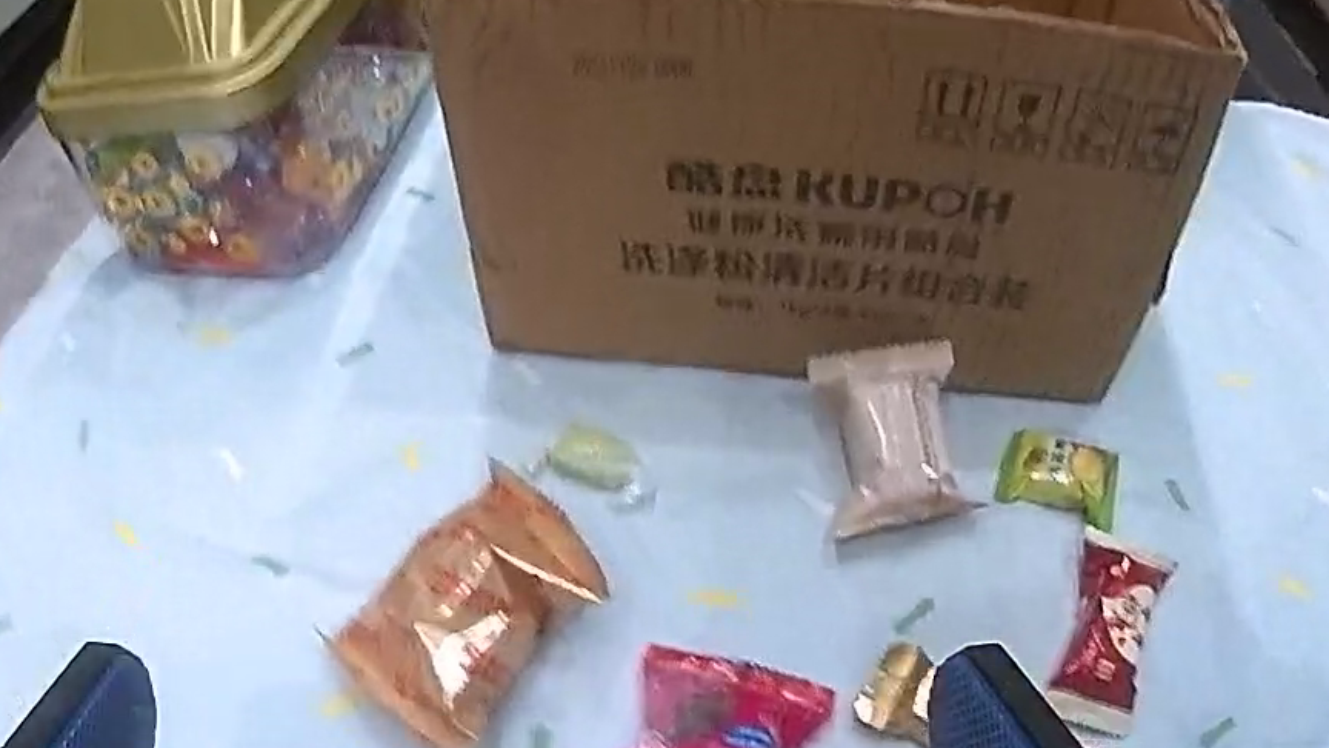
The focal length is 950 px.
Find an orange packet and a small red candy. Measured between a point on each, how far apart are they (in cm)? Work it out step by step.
Orange packet: at (469, 624), depth ≈ 25.1 cm
Small red candy: at (1108, 631), depth ≈ 23.5 cm
Difference across the image ≈ 18.5 cm
Depth difference = 25.1 - 23.5 = 1.6 cm
Straight-line distance = √(difference across the image² + depth difference²) = √(18.5² + 1.6²) = 18.6 cm
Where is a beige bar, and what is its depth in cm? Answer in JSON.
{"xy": [885, 439], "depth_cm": 27.8}
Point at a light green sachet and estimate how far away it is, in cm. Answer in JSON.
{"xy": [1057, 473], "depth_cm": 27.7}
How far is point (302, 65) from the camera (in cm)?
34.6
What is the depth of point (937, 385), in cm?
29.1
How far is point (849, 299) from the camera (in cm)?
29.3
